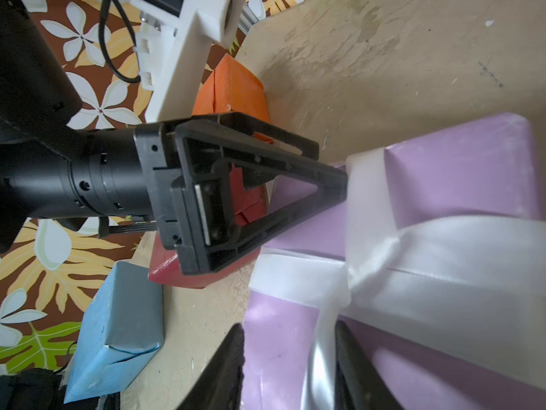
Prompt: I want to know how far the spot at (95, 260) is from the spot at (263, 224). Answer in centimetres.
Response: 69.4 cm

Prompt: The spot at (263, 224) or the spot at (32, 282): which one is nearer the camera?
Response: The spot at (263, 224)

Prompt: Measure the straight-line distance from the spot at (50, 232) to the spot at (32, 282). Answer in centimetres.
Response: 12.2 cm

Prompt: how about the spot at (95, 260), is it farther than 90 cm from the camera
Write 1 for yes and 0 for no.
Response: 0

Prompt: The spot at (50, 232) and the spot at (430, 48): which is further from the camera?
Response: The spot at (50, 232)

